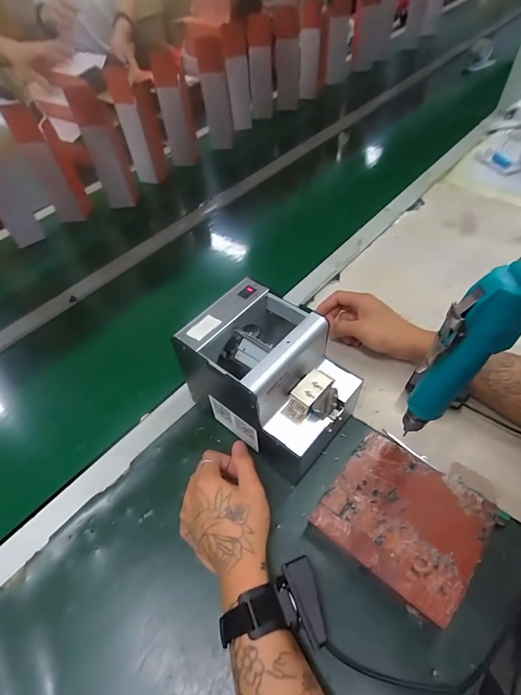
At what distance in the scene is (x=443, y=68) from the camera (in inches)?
51.45

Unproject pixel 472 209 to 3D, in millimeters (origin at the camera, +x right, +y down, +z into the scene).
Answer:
(420, -269, 741)

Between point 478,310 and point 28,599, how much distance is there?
488mm

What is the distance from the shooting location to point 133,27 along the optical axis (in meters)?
1.092

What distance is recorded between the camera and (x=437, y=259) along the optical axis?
2.166ft

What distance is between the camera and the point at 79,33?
45.78 inches

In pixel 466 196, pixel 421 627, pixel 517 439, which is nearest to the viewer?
pixel 421 627

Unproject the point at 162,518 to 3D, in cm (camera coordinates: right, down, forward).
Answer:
(-11.3, 19.9, 39.8)

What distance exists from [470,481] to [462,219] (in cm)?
53.7

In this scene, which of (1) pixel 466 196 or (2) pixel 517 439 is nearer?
(2) pixel 517 439

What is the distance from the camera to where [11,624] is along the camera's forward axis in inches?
13.00

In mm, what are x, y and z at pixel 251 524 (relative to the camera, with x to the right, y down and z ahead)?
(-9, 173, 337)

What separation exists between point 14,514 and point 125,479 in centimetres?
56.5

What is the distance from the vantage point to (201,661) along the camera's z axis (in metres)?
0.314

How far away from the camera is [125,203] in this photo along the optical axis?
0.865 metres

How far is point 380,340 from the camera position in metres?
0.475

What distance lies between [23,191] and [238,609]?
884 millimetres

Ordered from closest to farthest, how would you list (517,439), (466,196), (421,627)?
(421,627), (517,439), (466,196)

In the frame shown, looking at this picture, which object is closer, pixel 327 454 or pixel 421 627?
pixel 421 627

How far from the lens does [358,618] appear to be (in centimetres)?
33.1

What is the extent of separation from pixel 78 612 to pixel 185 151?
1.002m

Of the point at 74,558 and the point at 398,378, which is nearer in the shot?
the point at 74,558

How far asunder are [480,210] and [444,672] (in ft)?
2.478
